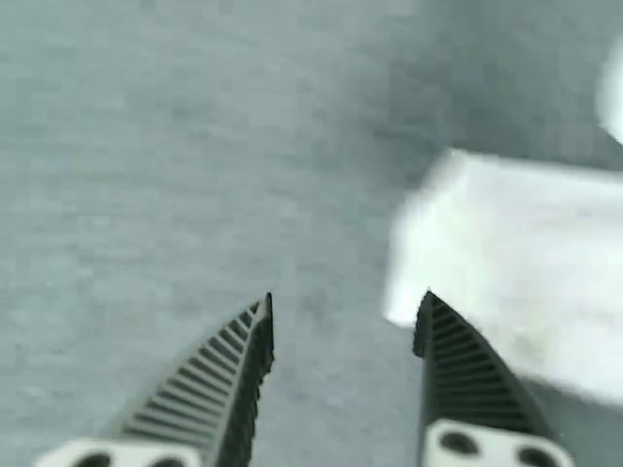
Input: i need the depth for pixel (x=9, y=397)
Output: 252 mm
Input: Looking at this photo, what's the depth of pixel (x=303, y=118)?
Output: 229 mm
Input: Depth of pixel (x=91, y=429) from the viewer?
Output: 250 mm
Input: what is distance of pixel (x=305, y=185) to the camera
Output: 231 mm
